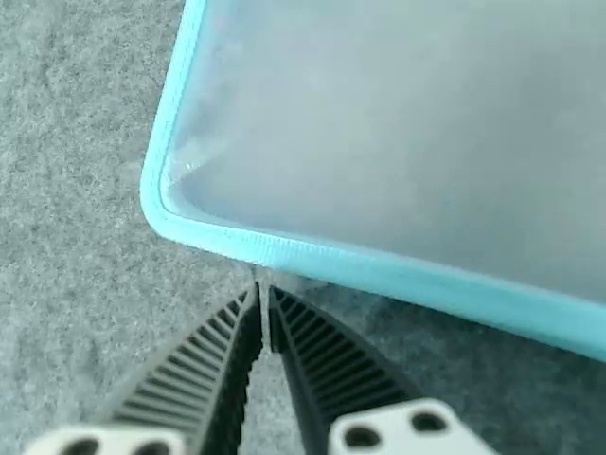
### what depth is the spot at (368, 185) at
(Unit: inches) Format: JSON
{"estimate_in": 5.5}

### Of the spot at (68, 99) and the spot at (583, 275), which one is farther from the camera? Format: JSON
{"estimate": "spot at (68, 99)"}

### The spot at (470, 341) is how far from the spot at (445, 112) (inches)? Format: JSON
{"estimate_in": 2.8}

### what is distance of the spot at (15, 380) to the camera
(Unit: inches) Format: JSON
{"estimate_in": 6.7}

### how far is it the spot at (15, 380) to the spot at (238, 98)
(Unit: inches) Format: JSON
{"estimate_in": 5.6}

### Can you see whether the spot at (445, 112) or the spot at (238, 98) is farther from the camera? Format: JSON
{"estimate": "spot at (238, 98)"}

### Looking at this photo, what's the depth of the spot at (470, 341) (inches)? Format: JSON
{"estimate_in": 5.1}

